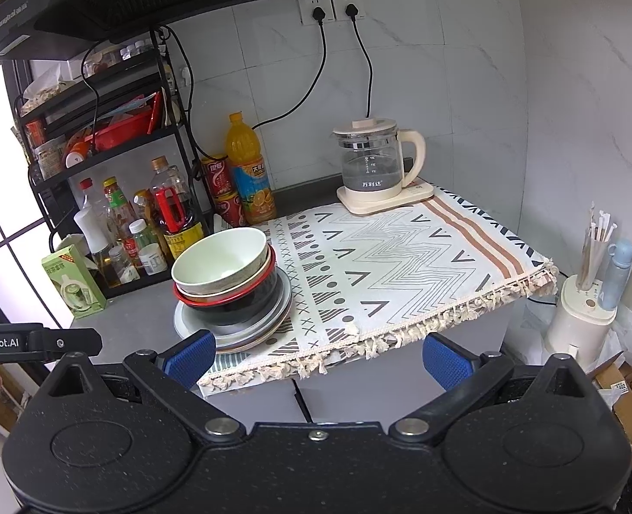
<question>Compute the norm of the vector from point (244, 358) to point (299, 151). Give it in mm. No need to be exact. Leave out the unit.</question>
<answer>584</answer>
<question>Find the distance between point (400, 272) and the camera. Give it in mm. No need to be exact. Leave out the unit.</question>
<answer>560</answer>
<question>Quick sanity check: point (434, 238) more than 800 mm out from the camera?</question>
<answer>no</answer>
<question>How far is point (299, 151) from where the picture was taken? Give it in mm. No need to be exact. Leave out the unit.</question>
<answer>839</answer>
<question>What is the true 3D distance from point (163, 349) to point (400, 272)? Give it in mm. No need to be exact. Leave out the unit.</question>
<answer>441</answer>
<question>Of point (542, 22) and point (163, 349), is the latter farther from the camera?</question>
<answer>no</answer>
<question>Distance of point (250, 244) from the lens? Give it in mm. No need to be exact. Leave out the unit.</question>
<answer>512</answer>
